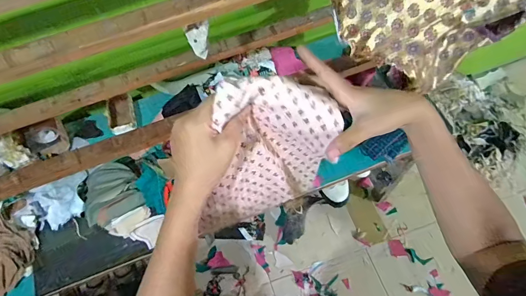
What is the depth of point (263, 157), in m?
0.37
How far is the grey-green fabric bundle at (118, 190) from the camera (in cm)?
82.8
